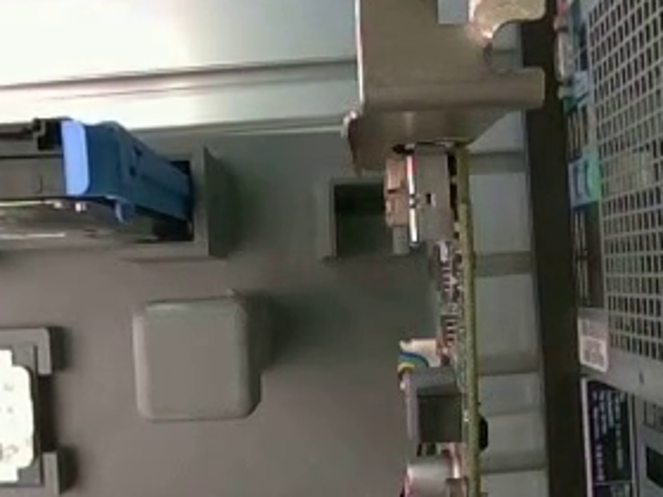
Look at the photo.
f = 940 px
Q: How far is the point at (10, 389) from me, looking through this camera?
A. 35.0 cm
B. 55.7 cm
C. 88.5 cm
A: A
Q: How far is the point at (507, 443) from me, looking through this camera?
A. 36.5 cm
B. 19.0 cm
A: A
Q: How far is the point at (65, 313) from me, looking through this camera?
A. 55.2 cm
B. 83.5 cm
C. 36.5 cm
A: C
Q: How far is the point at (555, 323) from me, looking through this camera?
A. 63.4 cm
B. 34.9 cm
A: B
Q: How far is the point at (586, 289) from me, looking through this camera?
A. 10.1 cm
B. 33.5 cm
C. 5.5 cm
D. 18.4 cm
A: B
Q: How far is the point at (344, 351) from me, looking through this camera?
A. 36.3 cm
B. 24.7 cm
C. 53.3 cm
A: A
